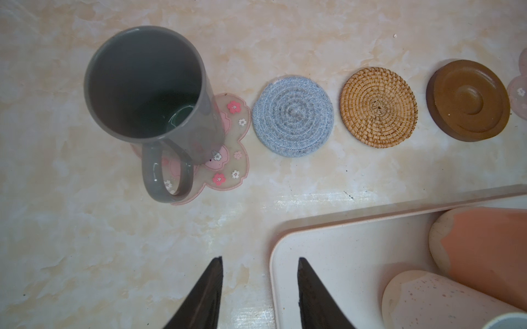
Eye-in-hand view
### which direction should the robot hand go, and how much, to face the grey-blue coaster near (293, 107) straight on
4.4 cm to the right, then 3.7 cm up

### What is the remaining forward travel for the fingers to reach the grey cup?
Approximately 12.7 cm

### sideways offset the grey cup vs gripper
10.9 cm to the left

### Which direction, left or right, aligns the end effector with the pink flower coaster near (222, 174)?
Left

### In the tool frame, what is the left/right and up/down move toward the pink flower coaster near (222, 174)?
4.8 cm to the left, then 3.0 cm down

